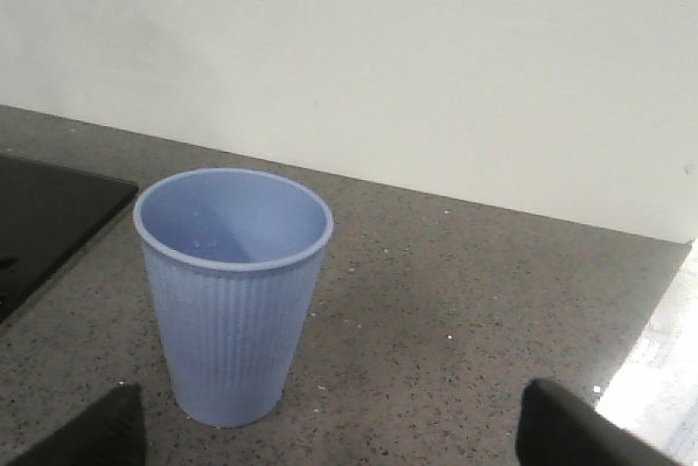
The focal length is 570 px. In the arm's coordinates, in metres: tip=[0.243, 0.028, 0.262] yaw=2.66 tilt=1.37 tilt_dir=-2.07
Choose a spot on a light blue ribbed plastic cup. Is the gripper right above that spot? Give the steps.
Light blue ribbed plastic cup: pixel (235, 238)
Going straight down, the gripper lands: below the picture
Offset right in the picture ≈ -0.044 m
Offset up in the picture ≈ 0.160 m
Picture right, in the arm's axes = (cos(yaw), sin(yaw)) = (cos(2.66), sin(2.66)) = (-0.886, 0.463)
Picture up, in the arm's axes = (-sin(yaw), cos(yaw)) = (-0.463, -0.886)
Move = offset right × picture right + offset up × picture up = -0.044 × (-0.886, 0.463) + 0.160 × (-0.463, -0.886) = (-0.035, -0.162) m
Goal = tip + move = (0.243, 0.028) + (-0.035, -0.162) = (0.208, -0.134) m
Distance to move = √((-0.035)² + (-0.162)²) = 0.166 m
Lined up (within 0.02 m)? 0.166 ≥ 0.02, so no
